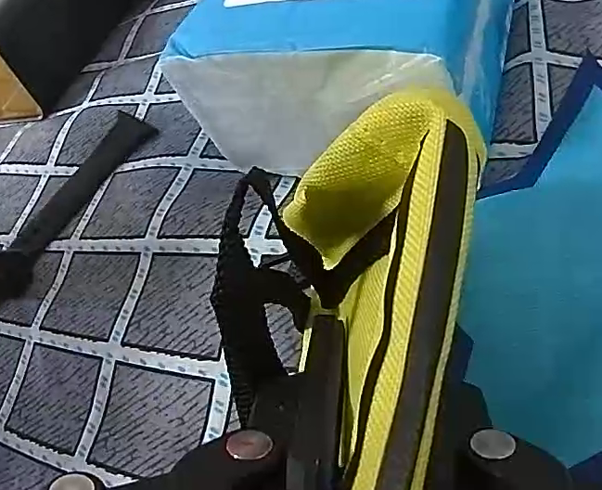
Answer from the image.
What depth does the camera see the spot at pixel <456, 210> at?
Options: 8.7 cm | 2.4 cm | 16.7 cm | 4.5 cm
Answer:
8.7 cm
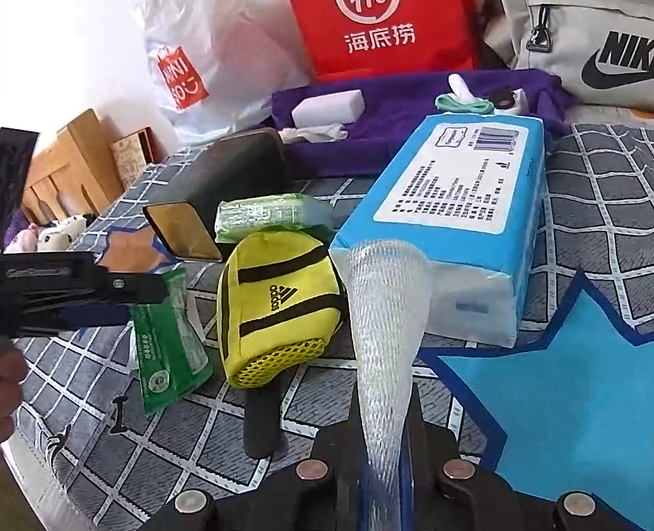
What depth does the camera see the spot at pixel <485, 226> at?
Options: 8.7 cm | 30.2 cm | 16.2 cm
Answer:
16.2 cm
